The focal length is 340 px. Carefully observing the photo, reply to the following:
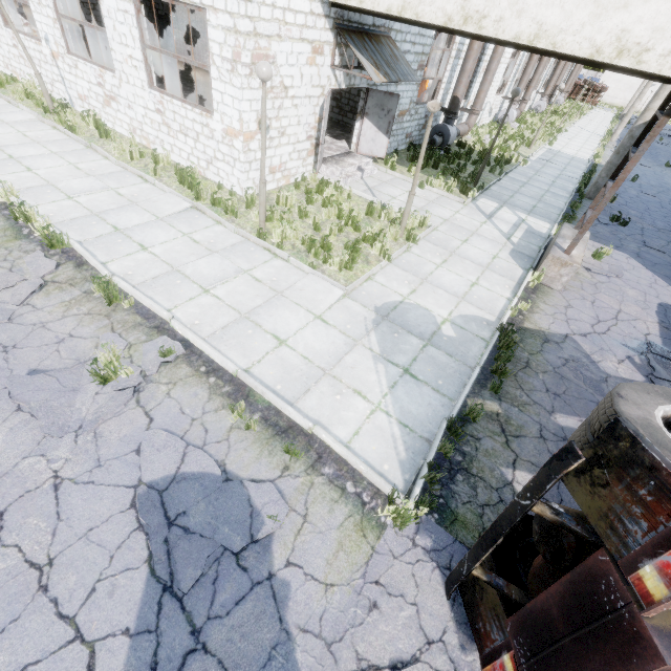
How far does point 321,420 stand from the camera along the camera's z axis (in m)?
5.01

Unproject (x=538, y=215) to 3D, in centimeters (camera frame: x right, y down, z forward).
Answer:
(787, -466, 1302)

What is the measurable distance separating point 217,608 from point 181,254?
647 centimetres

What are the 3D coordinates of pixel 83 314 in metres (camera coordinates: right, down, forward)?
(-4.30, -0.37, 5.72)

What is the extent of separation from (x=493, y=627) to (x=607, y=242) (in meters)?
13.7

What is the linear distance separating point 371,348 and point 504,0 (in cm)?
738

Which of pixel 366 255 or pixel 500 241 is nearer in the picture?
pixel 366 255

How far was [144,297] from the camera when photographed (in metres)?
6.05

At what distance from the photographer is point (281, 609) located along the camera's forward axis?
339cm

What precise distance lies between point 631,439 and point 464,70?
62.2 feet

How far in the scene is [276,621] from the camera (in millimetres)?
3324

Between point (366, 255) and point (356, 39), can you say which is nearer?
point (366, 255)

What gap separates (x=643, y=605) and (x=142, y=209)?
10.5 meters

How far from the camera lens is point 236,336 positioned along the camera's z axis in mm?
5941

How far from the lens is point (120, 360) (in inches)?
204

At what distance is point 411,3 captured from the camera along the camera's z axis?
24.6 ft

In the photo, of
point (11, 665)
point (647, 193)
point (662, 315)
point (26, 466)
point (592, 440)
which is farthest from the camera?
point (647, 193)

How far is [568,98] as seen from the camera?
53.9 m

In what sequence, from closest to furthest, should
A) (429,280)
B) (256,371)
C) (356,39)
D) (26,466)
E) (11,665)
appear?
(11,665), (26,466), (256,371), (429,280), (356,39)

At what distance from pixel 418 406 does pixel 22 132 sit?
1449 cm

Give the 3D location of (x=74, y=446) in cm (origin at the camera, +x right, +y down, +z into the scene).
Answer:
(-325, 138, 418)

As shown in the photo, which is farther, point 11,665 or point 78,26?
point 78,26

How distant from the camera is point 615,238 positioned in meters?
12.6
